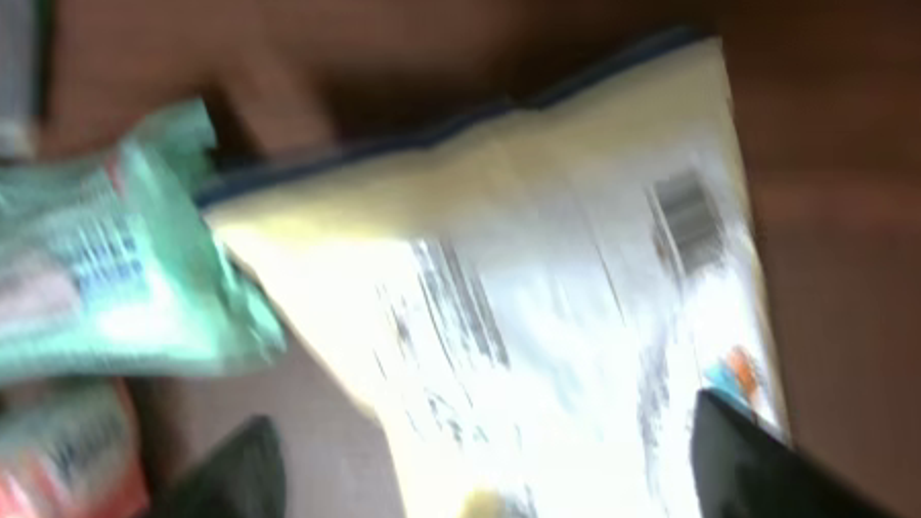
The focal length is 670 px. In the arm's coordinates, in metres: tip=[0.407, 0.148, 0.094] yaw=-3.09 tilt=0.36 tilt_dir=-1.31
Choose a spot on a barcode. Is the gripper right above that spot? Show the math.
Barcode: at (684, 199)
Where the gripper would land: (486, 351)
Offset right in the image ≈ 0.046 m
Offset up in the image ≈ 0.035 m
Image right, in the arm's axes = (cos(yaw), sin(yaw)) = (cos(-3.09), sin(-3.09)) = (-0.999, -0.052)
Image up, in the arm's axes = (-sin(yaw), cos(yaw)) = (0.052, -0.999)
Move = offset right × image right + offset up × image up = 0.046 × (-0.999, -0.052) + 0.035 × (0.052, -0.999) = (-0.044, -0.037) m
Target = tip + move = (0.407, 0.148) + (-0.044, -0.037) = (0.363, 0.111) m
Distance to move = √((-0.044)² + (-0.037)²) = 0.057 m
Lined up (within 0.02 m)? 0.057 ≥ 0.02, so no
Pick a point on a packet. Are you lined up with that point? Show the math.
Packet: at (33, 484)
Where the gripper would land: (486, 351)
Offset right in the image ≈ -0.110 m
Offset up in the image ≈ -0.035 m
Image right, in the arm's axes = (cos(yaw), sin(yaw)) = (cos(-3.09), sin(-3.09)) = (-0.999, -0.052)
Image up, in the arm's axes = (-sin(yaw), cos(yaw)) = (0.052, -0.999)
Move = offset right × image right + offset up × image up = -0.110 × (-0.999, -0.052) + (-0.035) × (0.052, -0.999) = (0.108, 0.041) m
Target = tip + move = (0.407, 0.148) + (0.108, 0.041) = (0.515, 0.189) m
Distance to move = √(0.108² + 0.041²) = 0.116 m
Lined up (within 0.02 m)? 0.116 ≥ 0.02, so no
